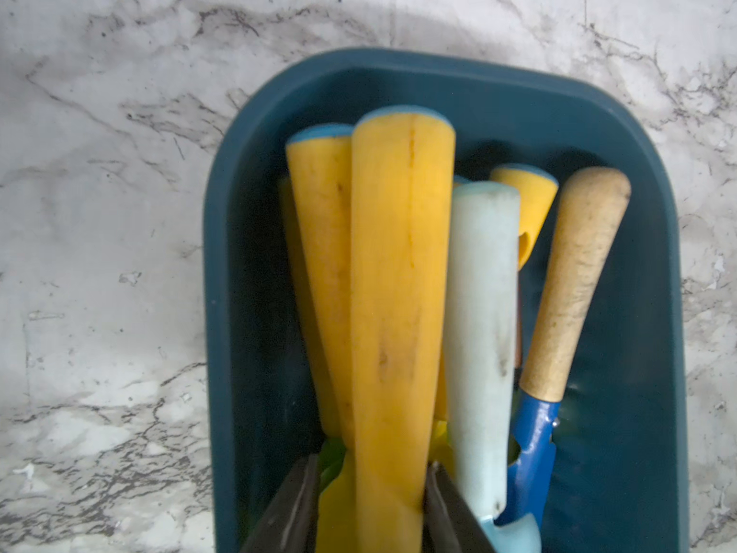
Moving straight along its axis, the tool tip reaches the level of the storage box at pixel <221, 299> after 0.8 cm.
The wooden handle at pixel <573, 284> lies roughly 10.3 cm from the fingertips.
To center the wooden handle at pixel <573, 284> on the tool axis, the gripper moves 8.2 cm right and 3.3 cm up.
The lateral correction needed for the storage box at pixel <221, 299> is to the left.
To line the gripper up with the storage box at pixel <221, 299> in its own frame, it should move 3.6 cm left and 5.1 cm up.
